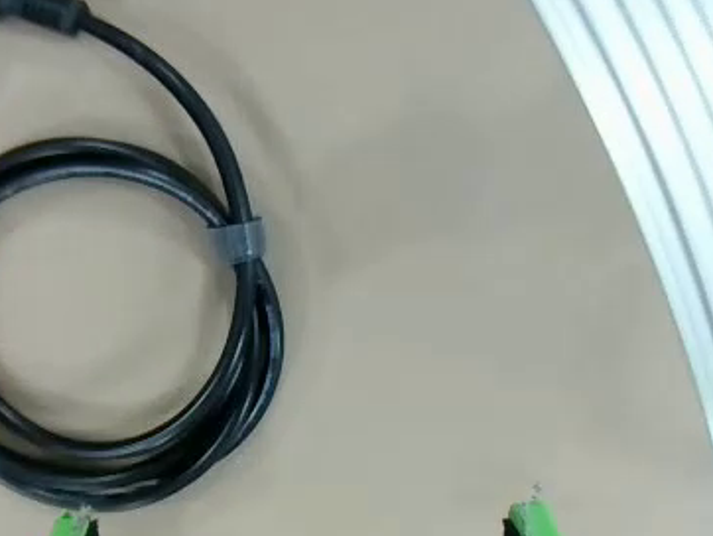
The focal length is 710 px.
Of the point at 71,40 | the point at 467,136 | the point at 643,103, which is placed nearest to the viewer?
the point at 71,40

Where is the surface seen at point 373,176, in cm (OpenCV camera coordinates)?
(0.6, -3.2, 24.7)

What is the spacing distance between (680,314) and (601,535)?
21.5cm

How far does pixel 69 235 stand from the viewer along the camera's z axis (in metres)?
0.230

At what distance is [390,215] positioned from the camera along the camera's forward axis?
0.250 meters

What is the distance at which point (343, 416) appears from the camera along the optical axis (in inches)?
9.97

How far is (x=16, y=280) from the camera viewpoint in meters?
0.228

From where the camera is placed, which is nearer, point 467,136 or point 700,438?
point 467,136

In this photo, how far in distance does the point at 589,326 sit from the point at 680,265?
0.698 feet

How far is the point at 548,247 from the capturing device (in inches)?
10.30

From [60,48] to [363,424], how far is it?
0.172 m

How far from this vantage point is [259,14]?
0.771ft

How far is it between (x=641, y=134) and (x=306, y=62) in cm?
27.1

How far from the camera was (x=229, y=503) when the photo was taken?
249mm

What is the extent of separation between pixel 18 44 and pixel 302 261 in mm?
126

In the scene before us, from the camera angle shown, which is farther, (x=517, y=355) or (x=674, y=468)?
(x=674, y=468)

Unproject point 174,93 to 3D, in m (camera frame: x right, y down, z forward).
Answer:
(-0.056, -0.056, 0.216)

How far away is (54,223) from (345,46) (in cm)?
11.7

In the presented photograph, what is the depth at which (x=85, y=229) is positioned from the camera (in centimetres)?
23.1

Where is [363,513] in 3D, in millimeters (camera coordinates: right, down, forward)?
(3, 92, 258)

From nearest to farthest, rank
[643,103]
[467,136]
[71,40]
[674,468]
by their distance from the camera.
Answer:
1. [71,40]
2. [467,136]
3. [674,468]
4. [643,103]

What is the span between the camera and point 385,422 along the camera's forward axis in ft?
0.842

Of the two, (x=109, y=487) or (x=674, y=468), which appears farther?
(x=674, y=468)
